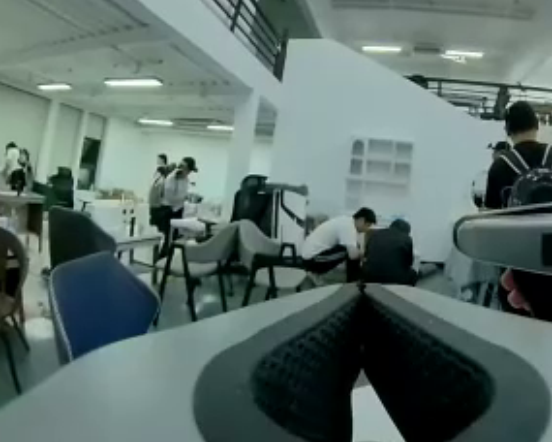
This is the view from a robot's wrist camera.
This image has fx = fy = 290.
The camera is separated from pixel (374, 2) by 19.9 feet.
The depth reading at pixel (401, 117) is 15.1 feet.
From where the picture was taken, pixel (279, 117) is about 17.5 feet away.
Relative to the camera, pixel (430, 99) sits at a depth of 14.6 feet.
